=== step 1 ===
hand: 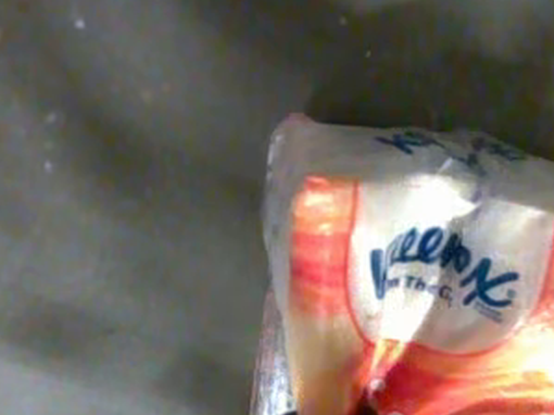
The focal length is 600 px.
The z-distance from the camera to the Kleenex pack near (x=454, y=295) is 8.0 centimeters.
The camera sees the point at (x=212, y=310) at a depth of 10.2 centimeters.
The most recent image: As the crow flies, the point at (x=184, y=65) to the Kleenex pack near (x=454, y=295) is 5.0 centimeters.
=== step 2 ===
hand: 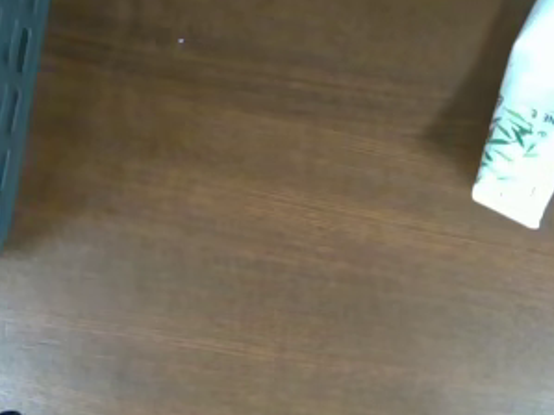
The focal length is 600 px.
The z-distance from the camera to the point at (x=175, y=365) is 42.6 centimeters.
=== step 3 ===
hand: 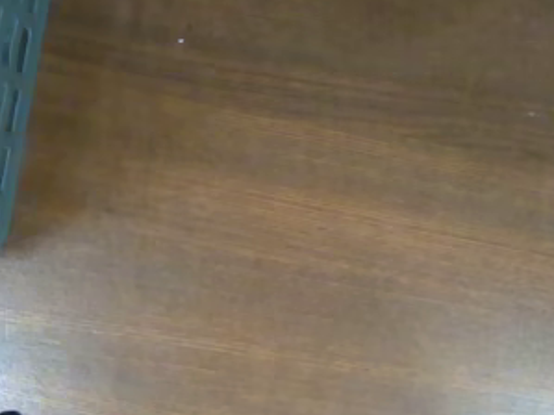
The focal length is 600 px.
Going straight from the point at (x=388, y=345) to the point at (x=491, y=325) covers 7.6 centimeters.
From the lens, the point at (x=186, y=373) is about 42.8 centimeters away.
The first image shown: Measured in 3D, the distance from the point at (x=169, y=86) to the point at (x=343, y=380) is 4.9 centimeters.
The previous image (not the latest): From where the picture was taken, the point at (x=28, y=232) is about 43.0 centimeters away.
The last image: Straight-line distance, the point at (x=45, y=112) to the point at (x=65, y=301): 13.1 centimeters.
